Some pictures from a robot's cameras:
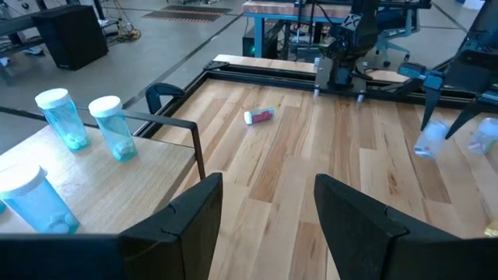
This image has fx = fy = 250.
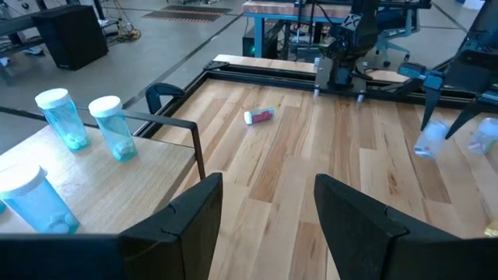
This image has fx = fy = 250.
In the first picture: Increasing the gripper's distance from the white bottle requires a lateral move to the left.
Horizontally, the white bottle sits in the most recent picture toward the right.
